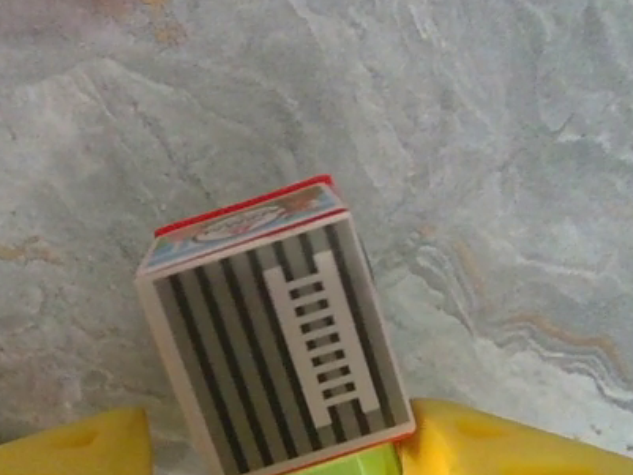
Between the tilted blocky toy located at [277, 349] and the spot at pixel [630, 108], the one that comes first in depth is the tilted blocky toy located at [277, 349].
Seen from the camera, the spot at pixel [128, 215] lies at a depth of ten centimetres.
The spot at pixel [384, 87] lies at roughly ten centimetres from the camera.
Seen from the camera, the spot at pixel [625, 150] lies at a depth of eleven centimetres.
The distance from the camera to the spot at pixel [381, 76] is ten centimetres.
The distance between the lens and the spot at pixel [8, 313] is ten centimetres.
